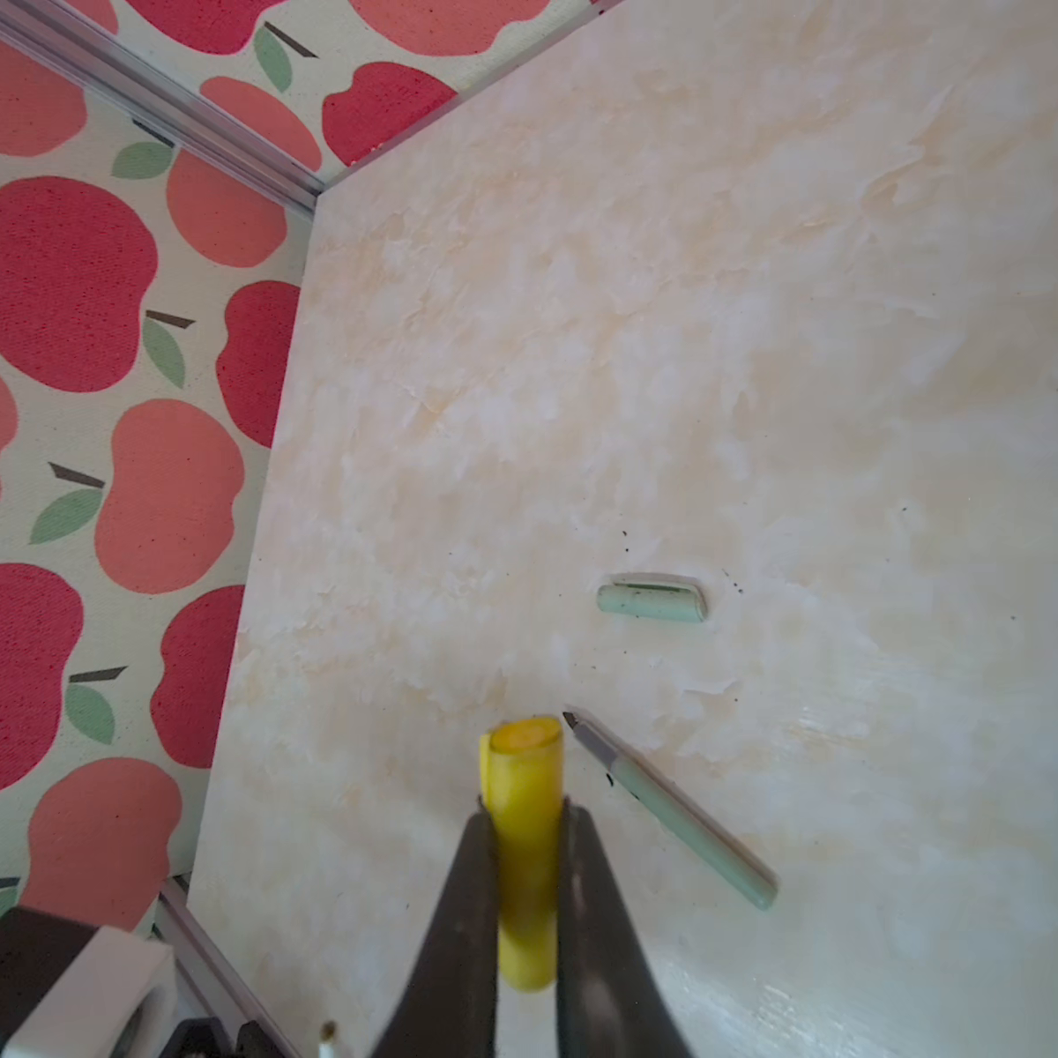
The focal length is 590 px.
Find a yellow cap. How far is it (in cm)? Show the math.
Position in the image: (525, 778)
Opposite edges: (521, 719), (521, 992)
Span in pixels = 992 - 719 = 273 px
Physical span ≈ 4.2 cm
Depth = focal length × physical span / span in pixels = 590 × 4.2 / 273 = 9.1 cm
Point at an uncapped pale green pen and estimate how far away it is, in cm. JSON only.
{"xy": [678, 815], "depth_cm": 26.8}
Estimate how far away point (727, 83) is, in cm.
33.2
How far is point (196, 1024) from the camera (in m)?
0.210
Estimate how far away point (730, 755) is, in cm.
26.6
